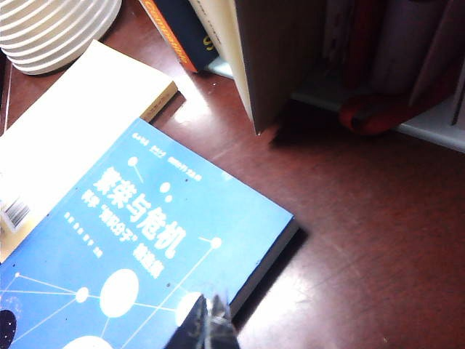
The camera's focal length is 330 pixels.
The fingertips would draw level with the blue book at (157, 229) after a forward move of 10.3 cm.
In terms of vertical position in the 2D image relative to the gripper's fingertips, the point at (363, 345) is further down.
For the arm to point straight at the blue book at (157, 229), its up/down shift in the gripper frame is 6.3 cm down.
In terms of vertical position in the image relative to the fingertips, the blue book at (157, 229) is further up.
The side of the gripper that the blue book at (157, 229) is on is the left.
